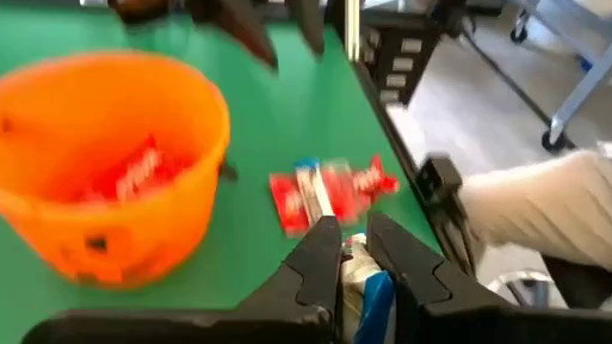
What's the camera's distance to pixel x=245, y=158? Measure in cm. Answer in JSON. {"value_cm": 46.7}
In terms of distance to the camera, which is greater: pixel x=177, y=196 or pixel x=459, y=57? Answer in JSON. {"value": "pixel x=459, y=57"}
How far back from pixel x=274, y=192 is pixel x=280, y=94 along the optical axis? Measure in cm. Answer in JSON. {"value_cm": 13.6}
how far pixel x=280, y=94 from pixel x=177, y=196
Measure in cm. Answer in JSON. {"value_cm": 33.7}
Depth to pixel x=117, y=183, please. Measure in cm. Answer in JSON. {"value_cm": 35.2}
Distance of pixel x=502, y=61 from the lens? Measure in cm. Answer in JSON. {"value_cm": 262.7}
